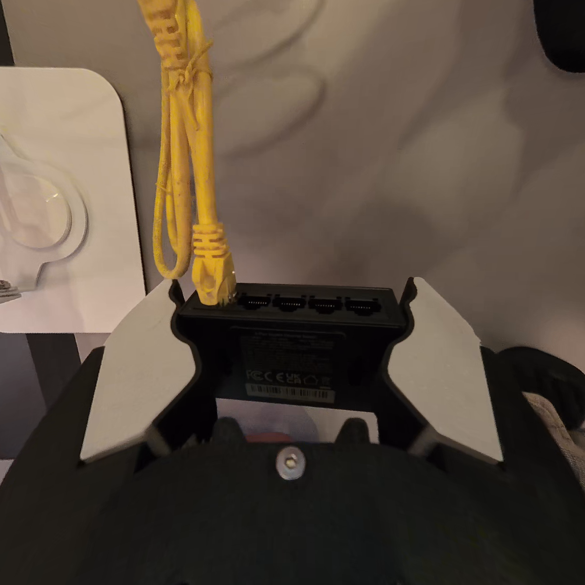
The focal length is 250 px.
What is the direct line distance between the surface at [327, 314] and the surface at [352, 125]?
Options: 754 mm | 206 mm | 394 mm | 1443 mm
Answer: 206 mm
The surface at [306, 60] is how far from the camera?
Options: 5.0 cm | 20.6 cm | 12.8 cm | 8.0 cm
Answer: 20.6 cm
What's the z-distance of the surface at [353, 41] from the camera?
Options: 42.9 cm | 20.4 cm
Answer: 20.4 cm
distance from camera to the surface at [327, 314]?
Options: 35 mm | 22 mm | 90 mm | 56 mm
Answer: 90 mm
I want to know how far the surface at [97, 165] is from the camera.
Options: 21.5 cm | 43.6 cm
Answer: 21.5 cm
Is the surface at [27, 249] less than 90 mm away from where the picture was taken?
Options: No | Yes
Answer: No
